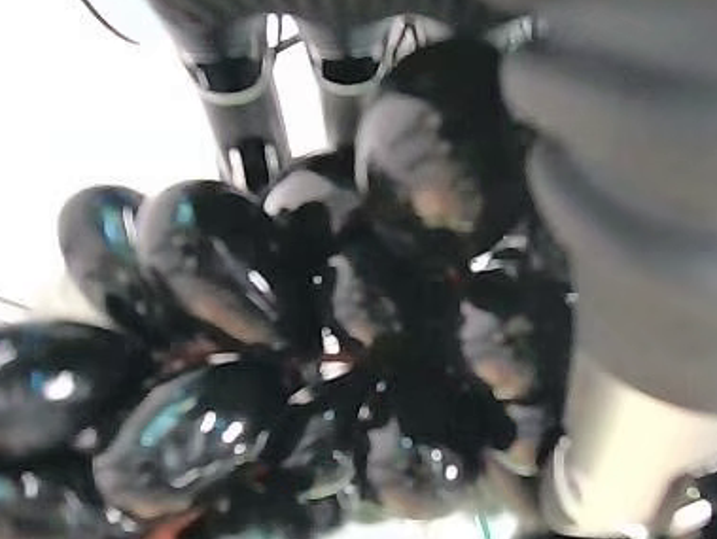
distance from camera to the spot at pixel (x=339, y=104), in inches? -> 5.1 inches
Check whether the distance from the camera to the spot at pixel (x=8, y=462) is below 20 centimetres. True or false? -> True
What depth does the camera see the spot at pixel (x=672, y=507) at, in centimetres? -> 8.8 centimetres
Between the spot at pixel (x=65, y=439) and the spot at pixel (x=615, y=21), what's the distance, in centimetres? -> 8.4 centimetres
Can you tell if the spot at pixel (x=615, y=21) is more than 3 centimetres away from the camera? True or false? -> True
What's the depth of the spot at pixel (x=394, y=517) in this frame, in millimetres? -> 89 millimetres
